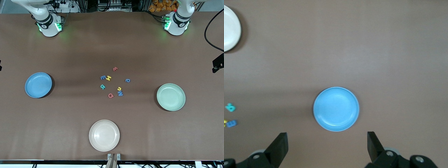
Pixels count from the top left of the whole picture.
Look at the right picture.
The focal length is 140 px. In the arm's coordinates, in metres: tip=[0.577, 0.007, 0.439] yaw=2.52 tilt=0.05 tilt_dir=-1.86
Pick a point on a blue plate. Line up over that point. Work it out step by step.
Blue plate: at (336, 109)
Where the gripper would land: (334, 91)
Gap right in the image ≈ 0.005 m
Gap up in the image ≈ -0.080 m
Image right, in the arm's axes = (cos(yaw), sin(yaw)) = (cos(2.52), sin(2.52)) = (-0.813, 0.582)
Image up, in the arm's axes = (-sin(yaw), cos(yaw)) = (-0.582, -0.813)
Move = gap right × image right + gap up × image up = 0.005 × (-0.813, 0.582) + (-0.080) × (-0.582, -0.813) = (0.042, 0.068) m
Goal = tip + move = (0.577, 0.007) + (0.042, 0.068) = (0.619, 0.075) m
Distance to move = √(0.042² + 0.068²) = 0.080 m
Lined up already (within 0.02 m)? 0.080 ≥ 0.02, so no
